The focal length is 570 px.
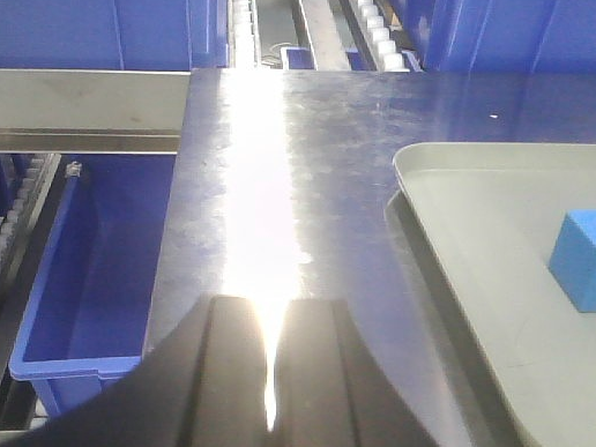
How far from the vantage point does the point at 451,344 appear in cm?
26.5

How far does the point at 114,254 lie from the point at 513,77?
2.622 feet

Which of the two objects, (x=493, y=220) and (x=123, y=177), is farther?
(x=123, y=177)

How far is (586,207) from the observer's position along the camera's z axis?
36.2 centimetres

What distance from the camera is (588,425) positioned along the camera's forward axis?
9.09 inches

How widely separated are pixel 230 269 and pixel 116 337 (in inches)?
27.65

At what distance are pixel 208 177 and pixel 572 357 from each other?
0.229 meters

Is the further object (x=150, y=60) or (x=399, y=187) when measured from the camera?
(x=150, y=60)

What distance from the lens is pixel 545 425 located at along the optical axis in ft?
0.752

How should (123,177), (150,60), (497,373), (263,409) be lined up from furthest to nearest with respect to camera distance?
(123,177), (150,60), (497,373), (263,409)

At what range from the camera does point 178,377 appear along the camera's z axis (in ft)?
0.285

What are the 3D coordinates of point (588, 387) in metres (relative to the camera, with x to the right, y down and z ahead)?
(0.118, 0.067, 0.246)

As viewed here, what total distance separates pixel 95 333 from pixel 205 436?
36.63 inches

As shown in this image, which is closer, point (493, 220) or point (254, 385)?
point (254, 385)

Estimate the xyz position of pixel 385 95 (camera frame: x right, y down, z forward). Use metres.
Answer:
(0.077, -0.114, 0.510)

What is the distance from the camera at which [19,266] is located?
108.0 cm

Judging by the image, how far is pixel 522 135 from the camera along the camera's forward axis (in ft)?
1.500

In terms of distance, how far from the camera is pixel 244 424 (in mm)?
81

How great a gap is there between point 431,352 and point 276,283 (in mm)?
81

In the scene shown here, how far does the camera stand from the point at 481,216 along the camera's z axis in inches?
13.69

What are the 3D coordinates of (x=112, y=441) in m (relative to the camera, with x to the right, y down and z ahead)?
(-0.023, 0.027, 0.070)

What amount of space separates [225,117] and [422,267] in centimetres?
21.7

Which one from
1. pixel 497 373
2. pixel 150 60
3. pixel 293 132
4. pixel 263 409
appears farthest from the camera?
pixel 150 60
